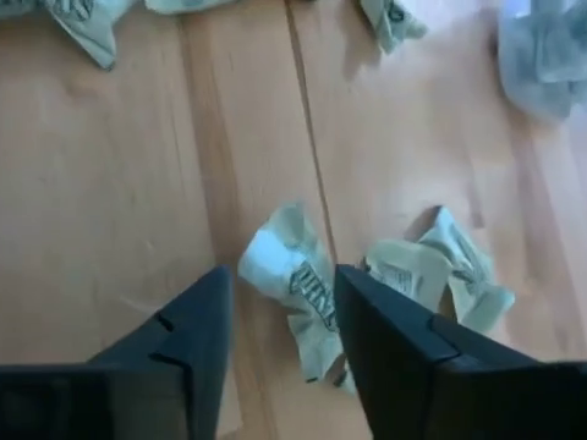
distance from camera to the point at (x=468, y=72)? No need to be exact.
200 mm

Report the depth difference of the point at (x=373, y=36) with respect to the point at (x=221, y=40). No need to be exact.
37 mm

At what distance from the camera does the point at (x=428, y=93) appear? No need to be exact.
183 mm

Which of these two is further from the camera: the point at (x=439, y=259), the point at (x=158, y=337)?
The point at (x=439, y=259)

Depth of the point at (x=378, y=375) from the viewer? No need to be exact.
82 mm

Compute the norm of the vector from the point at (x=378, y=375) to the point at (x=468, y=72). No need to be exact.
170 mm

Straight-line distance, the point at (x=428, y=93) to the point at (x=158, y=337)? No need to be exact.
163 mm

